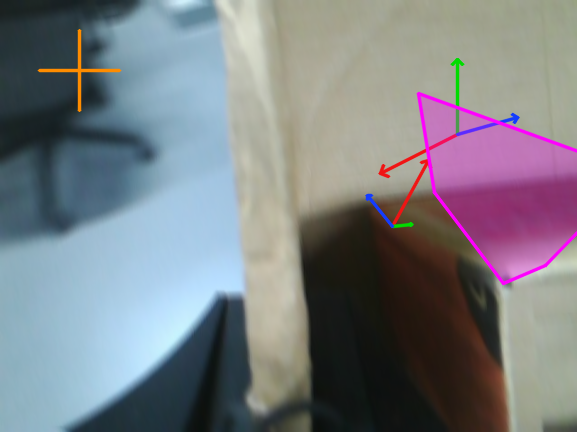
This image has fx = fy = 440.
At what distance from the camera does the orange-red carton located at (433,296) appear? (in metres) 0.144 m
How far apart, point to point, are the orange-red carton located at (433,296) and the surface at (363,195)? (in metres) 0.101 m
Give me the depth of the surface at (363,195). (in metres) 0.240 m
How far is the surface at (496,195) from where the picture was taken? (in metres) 0.208 m
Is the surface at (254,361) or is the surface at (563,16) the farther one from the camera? the surface at (563,16)
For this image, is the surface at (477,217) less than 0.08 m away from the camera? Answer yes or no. no
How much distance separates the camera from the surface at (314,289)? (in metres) 0.248 m
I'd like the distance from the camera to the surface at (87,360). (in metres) 1.034 m
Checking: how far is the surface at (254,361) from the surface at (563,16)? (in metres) 0.267 m
